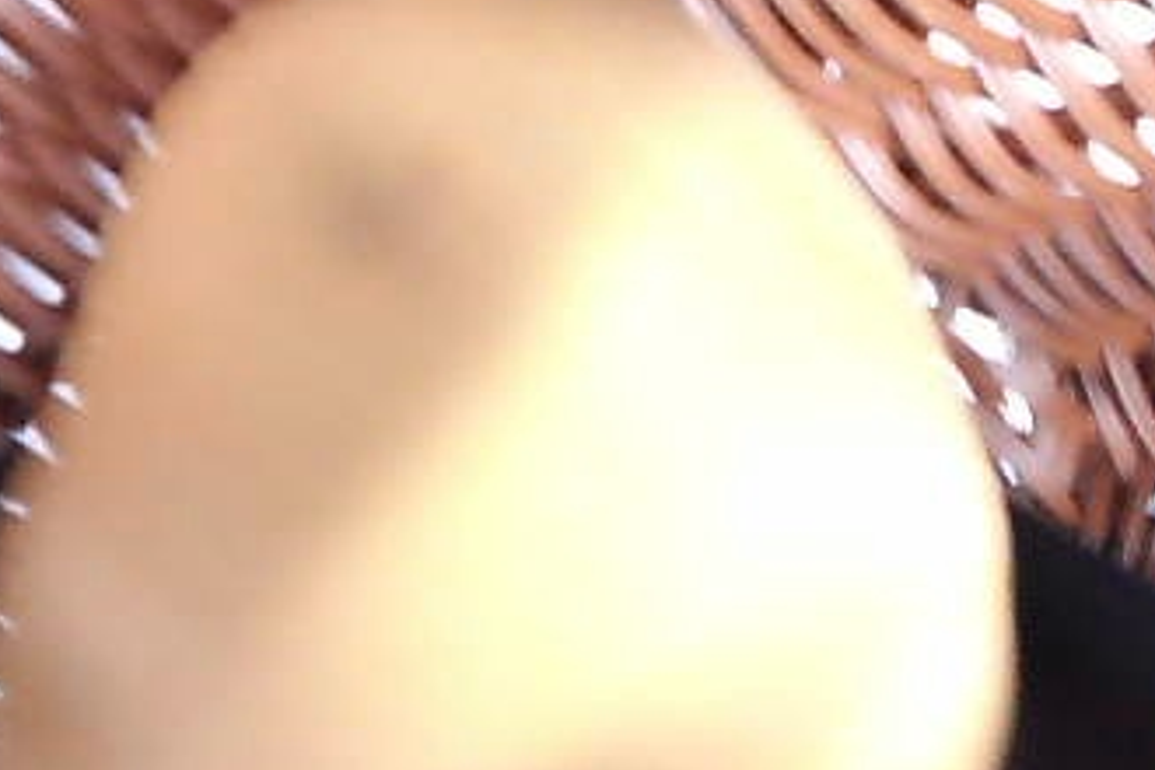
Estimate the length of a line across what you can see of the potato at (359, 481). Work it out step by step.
True size ≈ 6.0 cm
Edges: (15, 481), (995, 481)
Size in the image = 995 - 15 = 980 px
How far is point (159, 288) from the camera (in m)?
0.095
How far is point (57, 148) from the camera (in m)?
0.166
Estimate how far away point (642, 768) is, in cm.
8.7
